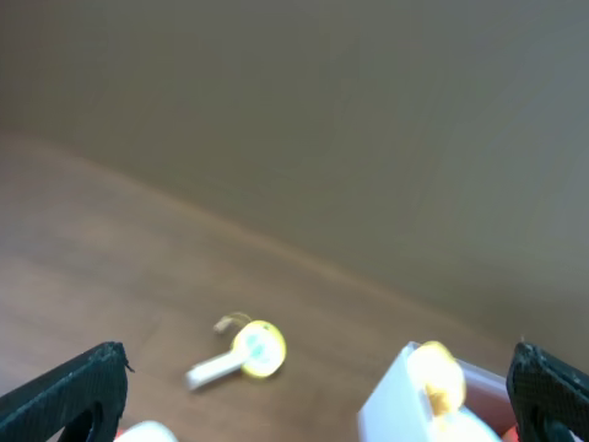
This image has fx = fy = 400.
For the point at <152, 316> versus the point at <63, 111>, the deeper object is the point at <63, 111>.
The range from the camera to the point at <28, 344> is 0.306 metres.
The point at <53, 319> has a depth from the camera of 0.335 metres.
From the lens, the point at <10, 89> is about 0.586 metres away.
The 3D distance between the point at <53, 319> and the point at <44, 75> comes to 0.401 metres.
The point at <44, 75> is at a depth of 0.575 metres.
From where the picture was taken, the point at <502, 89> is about 0.529 metres away.
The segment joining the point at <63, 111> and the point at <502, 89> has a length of 0.622 metres.
